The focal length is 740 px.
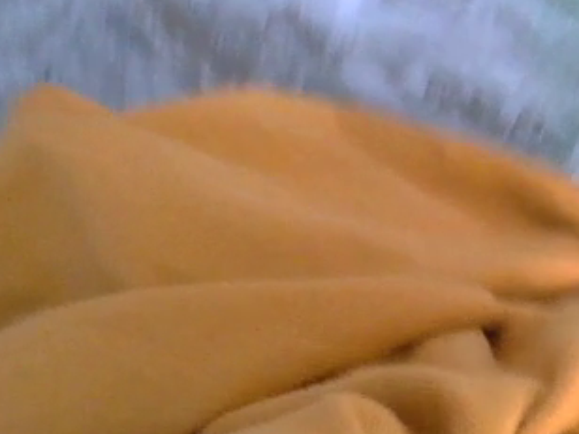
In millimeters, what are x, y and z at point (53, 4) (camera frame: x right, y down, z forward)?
(-90, -83, 310)

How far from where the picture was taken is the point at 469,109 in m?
0.412

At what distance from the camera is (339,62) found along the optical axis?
375 millimetres

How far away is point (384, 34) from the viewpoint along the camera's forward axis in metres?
0.396

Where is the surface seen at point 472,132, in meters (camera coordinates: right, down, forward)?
(0.103, -0.048, 0.408)

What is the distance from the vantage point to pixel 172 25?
13.11 inches

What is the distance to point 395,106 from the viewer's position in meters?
0.384

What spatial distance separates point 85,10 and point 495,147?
225 mm

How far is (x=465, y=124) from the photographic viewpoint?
407 millimetres

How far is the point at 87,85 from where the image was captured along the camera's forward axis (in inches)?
12.05

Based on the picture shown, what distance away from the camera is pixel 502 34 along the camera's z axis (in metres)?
0.449

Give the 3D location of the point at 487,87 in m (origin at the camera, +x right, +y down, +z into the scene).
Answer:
(0.117, -0.077, 0.427)

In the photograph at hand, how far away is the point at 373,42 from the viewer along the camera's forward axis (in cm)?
39.1
